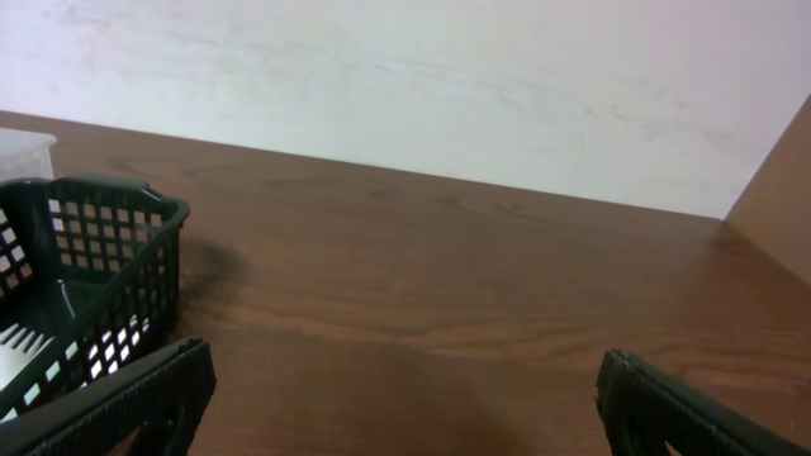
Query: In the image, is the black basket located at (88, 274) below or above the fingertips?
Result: above
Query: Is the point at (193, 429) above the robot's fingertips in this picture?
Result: no
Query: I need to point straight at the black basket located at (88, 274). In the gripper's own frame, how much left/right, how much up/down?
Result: left: 24.7 cm, down: 9.6 cm
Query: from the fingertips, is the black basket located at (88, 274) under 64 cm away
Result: yes
